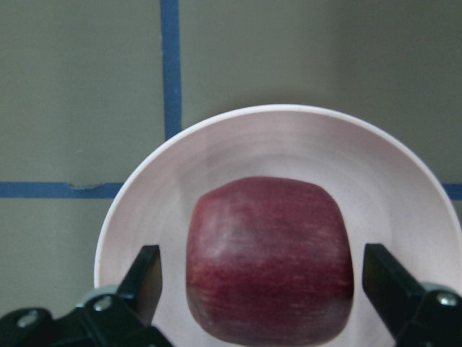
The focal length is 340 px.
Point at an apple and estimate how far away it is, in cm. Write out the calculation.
Pixel: (271, 260)
Edges: (186, 261), (351, 261)
Span in the image = 351 − 186 = 165 px
Physical span ≈ 6.3 cm
Depth = focal length × physical span ÷ span in the image = 340 × 6.3 ÷ 165 = 13.0 cm
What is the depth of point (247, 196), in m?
0.14
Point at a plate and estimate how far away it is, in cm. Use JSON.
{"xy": [289, 138], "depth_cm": 17.8}
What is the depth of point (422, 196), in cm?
17.5
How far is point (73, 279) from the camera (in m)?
0.21
